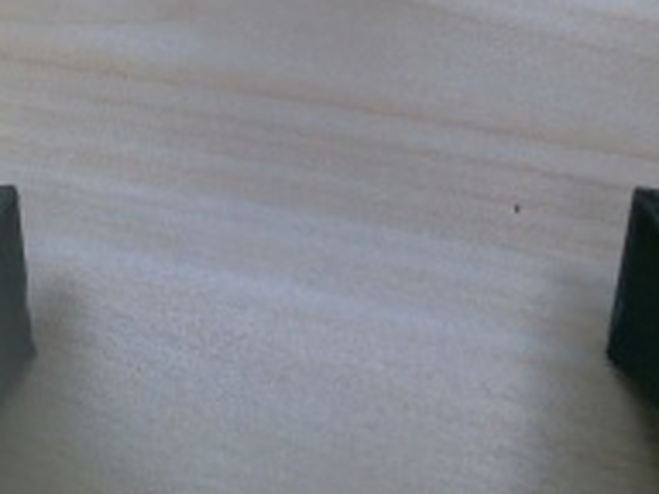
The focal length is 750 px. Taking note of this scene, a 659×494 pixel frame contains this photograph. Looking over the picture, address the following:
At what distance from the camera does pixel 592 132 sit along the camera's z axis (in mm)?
126

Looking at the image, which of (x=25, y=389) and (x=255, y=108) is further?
(x=255, y=108)

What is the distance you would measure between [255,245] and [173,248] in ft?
0.040

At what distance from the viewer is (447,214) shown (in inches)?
4.59

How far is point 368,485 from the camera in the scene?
99 mm

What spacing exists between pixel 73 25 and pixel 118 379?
0.063 meters

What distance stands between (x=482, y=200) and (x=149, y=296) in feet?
0.173

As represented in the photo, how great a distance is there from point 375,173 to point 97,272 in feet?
0.149

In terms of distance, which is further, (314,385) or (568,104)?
(568,104)

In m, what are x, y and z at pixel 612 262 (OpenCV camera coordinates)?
(0.042, 0.002, 0.116)

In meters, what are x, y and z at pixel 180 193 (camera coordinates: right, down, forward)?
(-0.023, -0.008, 0.114)

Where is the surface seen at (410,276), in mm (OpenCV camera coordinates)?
(11, 4, 112)

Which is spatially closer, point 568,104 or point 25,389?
point 25,389

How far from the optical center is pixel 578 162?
0.123 metres

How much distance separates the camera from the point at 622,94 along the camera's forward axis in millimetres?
129

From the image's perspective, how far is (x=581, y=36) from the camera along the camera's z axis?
5.27 inches

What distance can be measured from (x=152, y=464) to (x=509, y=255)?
59 millimetres

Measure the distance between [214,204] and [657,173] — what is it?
70 mm

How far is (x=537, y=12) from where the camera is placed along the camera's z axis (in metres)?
0.135

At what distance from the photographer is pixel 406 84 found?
126 mm

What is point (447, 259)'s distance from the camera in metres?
0.114
